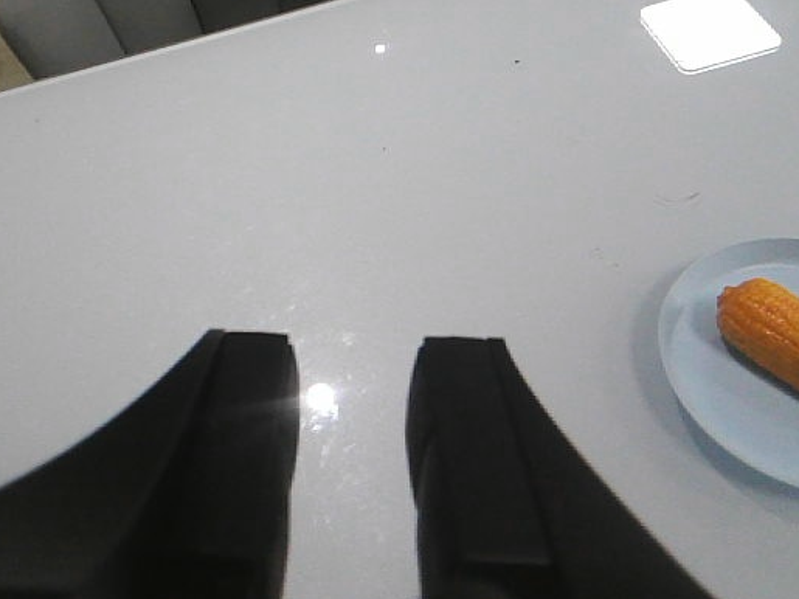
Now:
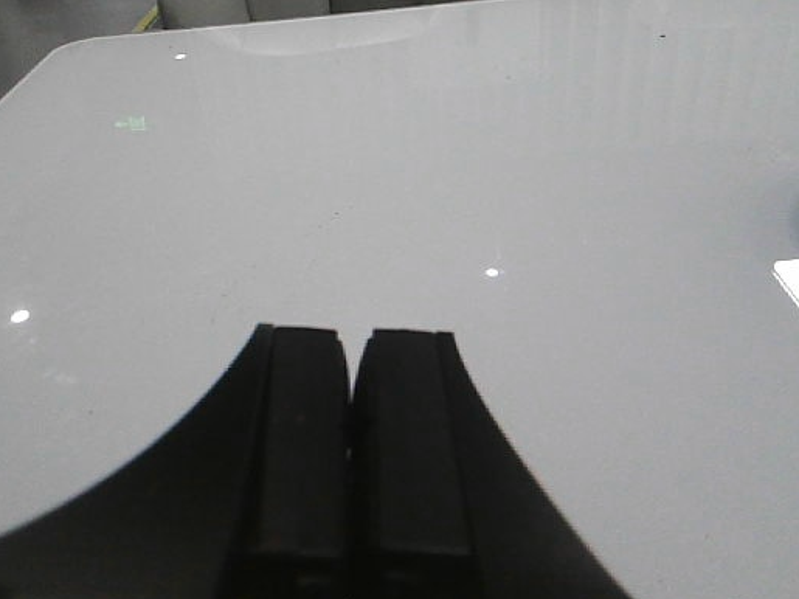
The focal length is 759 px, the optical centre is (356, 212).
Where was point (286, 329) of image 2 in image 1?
on the gripper
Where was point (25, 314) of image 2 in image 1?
hidden
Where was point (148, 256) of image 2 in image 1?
hidden
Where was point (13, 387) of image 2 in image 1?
out of view
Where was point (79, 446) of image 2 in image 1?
out of view
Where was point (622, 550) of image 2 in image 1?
out of view
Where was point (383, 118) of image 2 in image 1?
[284, 236]
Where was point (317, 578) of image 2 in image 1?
on the gripper
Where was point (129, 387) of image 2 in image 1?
out of view
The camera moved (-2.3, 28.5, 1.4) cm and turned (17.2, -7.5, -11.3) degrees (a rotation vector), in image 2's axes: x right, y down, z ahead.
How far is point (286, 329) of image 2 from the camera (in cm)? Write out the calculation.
In image 1: it moves with the camera, so can't triangulate
Depth ~ 11.6 cm
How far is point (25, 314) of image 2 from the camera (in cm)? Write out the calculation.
In image 1: hidden, so can't triangulate
Depth ~ 42.3 cm
